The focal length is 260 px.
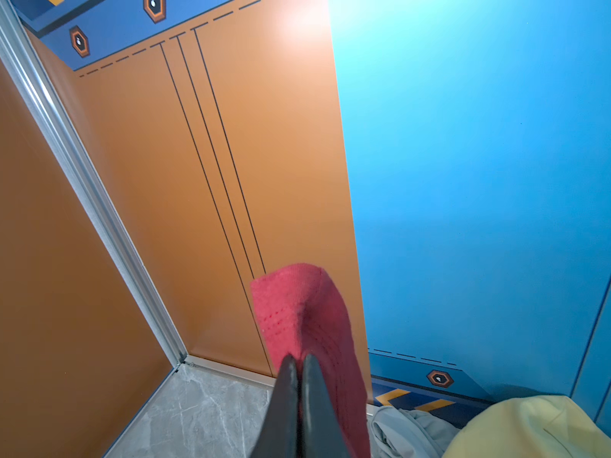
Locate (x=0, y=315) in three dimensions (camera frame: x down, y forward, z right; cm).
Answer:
(15.5, 48.3, -58.4)

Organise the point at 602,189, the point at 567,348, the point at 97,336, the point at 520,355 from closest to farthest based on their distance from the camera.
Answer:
1. the point at 602,189
2. the point at 567,348
3. the point at 520,355
4. the point at 97,336

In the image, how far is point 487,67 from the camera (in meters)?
0.281

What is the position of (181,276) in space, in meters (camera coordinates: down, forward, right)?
(0.114, 0.666, -0.323)

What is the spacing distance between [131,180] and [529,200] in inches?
28.23

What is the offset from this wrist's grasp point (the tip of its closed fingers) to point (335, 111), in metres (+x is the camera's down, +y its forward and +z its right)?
(-0.202, 0.260, 0.044)

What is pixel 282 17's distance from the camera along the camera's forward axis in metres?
0.324

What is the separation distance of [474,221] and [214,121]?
0.426 metres

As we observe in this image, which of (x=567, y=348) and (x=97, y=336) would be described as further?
(x=97, y=336)

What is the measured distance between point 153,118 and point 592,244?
2.252ft

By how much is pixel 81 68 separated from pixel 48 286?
0.430 meters

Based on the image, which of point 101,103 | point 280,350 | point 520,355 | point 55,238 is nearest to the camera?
point 280,350

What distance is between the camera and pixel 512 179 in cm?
32.2

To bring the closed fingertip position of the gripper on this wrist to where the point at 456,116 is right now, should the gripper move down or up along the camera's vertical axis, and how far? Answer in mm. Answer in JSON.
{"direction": "up", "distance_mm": 175}

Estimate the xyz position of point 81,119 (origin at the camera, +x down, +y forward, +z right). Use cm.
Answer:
(-21.9, 53.2, -47.9)

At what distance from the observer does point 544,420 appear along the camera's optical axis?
39.4cm

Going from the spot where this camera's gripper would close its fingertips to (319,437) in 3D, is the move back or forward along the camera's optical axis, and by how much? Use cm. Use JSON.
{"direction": "back", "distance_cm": 3.5}

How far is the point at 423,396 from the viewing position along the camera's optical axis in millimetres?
552

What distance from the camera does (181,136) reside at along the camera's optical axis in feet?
1.524

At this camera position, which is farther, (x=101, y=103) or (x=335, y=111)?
(x=101, y=103)

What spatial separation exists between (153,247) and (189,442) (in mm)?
439

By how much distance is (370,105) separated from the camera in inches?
13.28

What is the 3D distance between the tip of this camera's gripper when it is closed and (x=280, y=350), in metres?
0.009

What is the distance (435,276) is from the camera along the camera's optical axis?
0.419 m

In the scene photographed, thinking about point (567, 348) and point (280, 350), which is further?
point (567, 348)

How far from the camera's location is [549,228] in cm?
33.3

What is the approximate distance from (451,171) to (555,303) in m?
0.237
